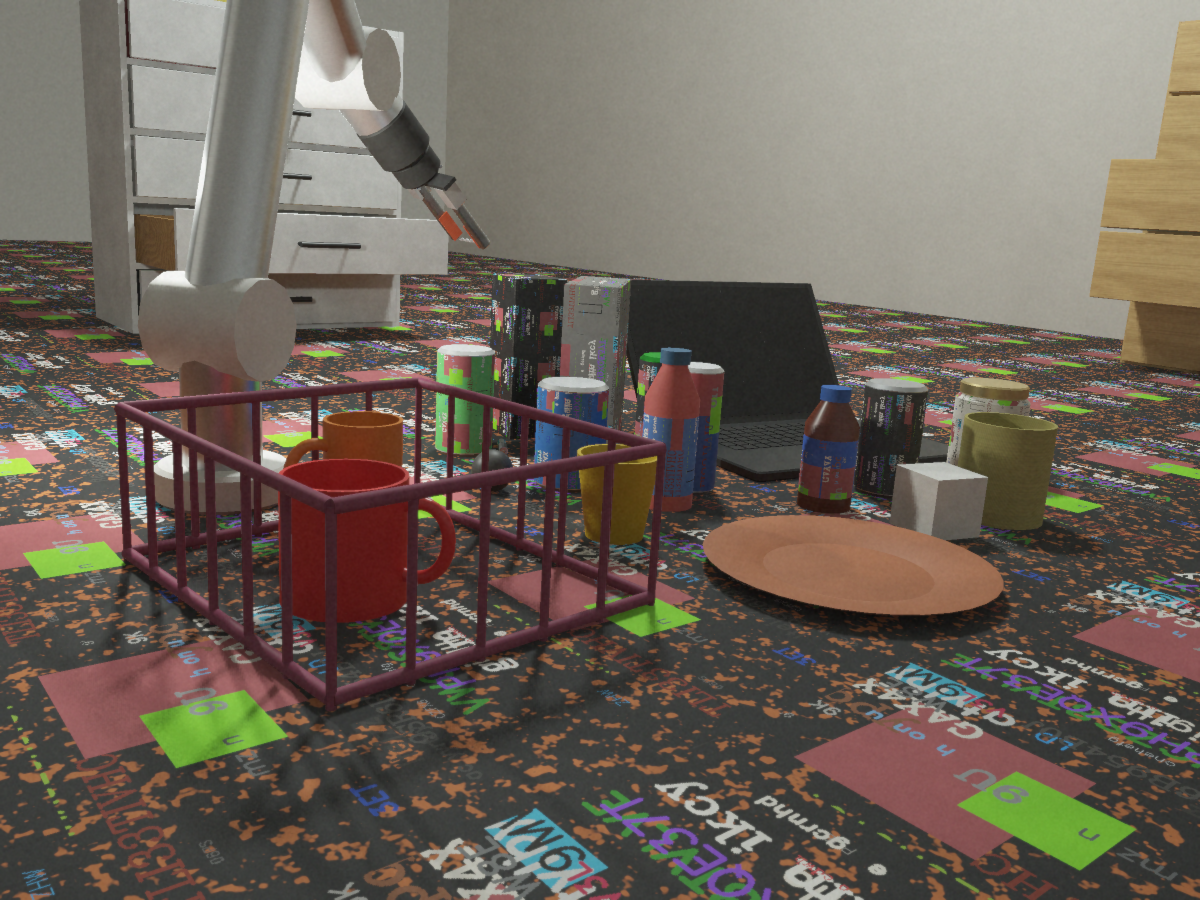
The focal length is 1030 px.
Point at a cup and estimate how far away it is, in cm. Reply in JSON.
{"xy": [625, 500], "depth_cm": 88.7}
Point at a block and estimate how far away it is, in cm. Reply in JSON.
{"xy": [938, 500], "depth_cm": 95.7}
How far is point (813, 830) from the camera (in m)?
0.50
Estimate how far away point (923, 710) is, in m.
0.63
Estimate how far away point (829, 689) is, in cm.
64.7
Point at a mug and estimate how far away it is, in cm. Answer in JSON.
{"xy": [1010, 465], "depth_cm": 100.7}
